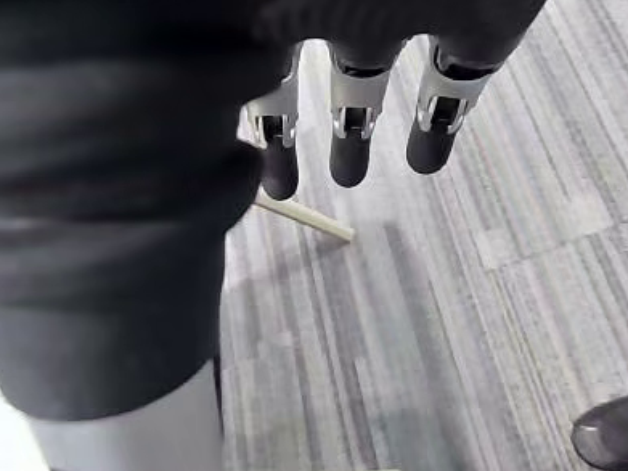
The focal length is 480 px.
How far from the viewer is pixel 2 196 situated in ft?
0.15

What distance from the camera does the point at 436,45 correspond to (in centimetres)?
12.3

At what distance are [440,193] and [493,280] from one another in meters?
0.14

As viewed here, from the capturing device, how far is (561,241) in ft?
1.98

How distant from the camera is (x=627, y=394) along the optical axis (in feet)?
1.75

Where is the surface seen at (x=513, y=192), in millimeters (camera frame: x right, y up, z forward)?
(267, 59, 648)

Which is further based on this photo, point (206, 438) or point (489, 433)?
point (489, 433)

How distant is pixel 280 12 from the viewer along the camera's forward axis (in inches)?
2.36

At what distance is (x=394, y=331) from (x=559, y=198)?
0.28 meters

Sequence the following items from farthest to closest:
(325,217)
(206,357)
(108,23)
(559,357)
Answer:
(325,217), (559,357), (206,357), (108,23)

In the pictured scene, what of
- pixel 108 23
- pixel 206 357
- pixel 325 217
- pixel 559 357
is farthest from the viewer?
pixel 325 217

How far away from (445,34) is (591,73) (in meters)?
0.67

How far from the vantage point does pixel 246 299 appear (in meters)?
0.88

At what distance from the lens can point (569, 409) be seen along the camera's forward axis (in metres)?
0.56

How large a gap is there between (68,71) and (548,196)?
2.183 feet

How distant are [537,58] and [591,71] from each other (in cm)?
7.3

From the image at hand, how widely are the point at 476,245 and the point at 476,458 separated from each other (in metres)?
0.27

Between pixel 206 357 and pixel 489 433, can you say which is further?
pixel 489 433

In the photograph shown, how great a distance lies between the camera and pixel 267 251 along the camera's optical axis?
0.87 metres

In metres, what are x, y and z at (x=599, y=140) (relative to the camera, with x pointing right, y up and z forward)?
(0.360, 0.120, 0.607)

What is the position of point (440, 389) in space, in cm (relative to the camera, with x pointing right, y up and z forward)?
(16.7, -20.2, 64.4)

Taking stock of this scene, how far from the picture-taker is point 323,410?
0.74 m

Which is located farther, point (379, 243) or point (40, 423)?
point (379, 243)
